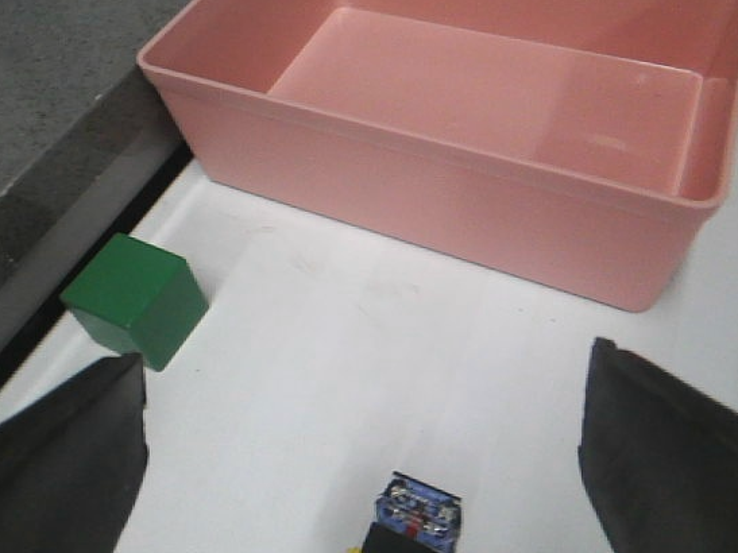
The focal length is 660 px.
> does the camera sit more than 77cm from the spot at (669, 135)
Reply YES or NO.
NO
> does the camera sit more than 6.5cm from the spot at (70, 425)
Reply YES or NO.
YES
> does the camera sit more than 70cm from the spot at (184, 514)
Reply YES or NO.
NO
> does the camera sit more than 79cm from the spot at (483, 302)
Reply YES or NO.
NO
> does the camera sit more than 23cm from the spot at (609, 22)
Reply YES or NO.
YES
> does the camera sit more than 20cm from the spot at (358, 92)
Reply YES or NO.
YES
